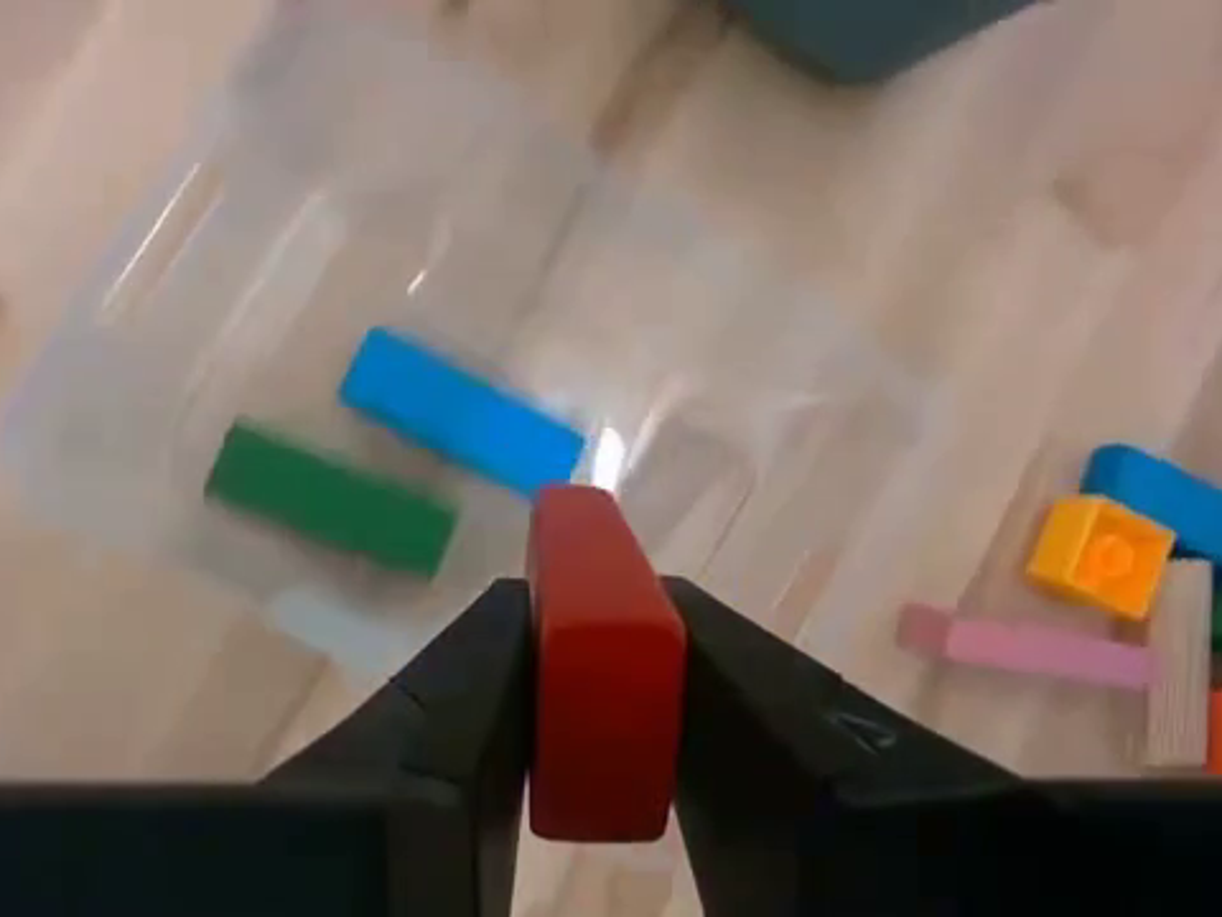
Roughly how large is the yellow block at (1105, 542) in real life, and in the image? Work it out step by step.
True span ≈ 3.6 cm
Edge pixels: (1083, 602), (1120, 504)
Apparent span = √((1120 − 1083)² + (602 − 504)²) = 105 px
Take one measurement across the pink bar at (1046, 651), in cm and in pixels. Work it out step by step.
True span ≈ 8.4 cm
Edge pixels: (902, 626), (1150, 670)
Apparent span = √((1150 − 902)² + (670 − 626)²) = 252 px
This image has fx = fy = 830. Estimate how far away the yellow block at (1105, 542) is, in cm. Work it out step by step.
Depth = focal length × true span ÷ apparent span = 830 × 3.6 ÷ 105 = 28.5 cm
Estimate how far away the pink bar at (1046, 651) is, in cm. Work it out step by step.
Depth = focal length × true span ÷ apparent span = 830 × 8.4 ÷ 252 = 27.7 cm
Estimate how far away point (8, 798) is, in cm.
3.5
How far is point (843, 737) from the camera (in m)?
0.064
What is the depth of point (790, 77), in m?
0.290
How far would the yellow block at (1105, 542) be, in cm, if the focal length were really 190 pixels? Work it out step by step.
Depth = focal length × true span ÷ apparent span = 190 × 3.6 ÷ 105 = 6.5 cm
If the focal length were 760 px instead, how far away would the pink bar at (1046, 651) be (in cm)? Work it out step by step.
Depth = focal length × true span ÷ apparent span = 760 × 8.4 ÷ 252 = 25.3 cm
